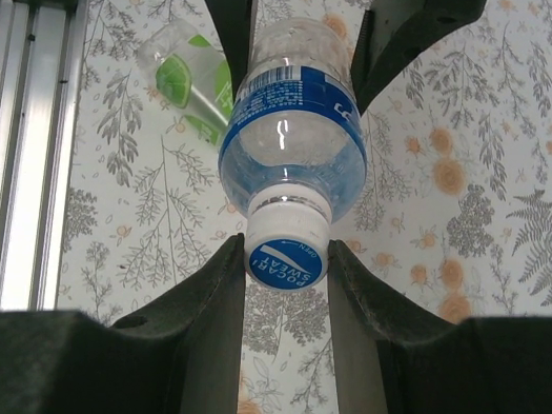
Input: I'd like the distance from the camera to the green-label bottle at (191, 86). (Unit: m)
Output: 0.338
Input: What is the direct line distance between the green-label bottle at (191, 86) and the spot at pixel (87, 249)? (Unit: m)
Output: 0.160
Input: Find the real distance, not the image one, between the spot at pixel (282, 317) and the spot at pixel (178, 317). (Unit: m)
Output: 0.309
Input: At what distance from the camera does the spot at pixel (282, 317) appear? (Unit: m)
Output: 0.378
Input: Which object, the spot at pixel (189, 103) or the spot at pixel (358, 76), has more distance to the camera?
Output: spot at pixel (189, 103)
